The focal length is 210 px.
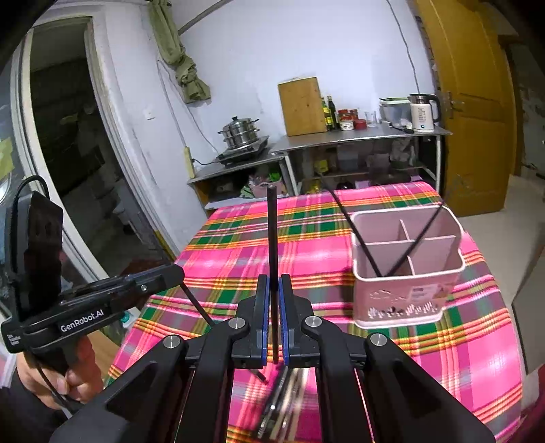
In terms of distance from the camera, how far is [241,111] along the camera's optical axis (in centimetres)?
153.9

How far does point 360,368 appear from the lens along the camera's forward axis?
61mm

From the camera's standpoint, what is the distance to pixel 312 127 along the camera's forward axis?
142.6cm

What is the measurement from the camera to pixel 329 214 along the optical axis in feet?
1.778

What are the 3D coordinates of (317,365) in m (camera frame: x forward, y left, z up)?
(0.066, -0.017, -0.051)

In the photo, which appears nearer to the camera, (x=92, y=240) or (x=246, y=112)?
(x=246, y=112)

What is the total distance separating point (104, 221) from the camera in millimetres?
2588

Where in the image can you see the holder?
(407, 273)

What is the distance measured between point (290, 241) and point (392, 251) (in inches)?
10.84

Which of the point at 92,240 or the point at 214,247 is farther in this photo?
the point at 92,240

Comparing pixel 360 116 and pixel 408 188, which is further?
pixel 360 116

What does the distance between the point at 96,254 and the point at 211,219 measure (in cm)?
306.2

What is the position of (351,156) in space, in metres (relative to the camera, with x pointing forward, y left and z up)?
(1.430, -0.596, 0.544)

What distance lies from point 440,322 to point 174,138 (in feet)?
5.421

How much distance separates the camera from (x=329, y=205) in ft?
1.883

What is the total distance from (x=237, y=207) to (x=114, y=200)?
2.877 m

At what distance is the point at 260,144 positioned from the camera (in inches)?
52.25

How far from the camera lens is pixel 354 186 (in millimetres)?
1499
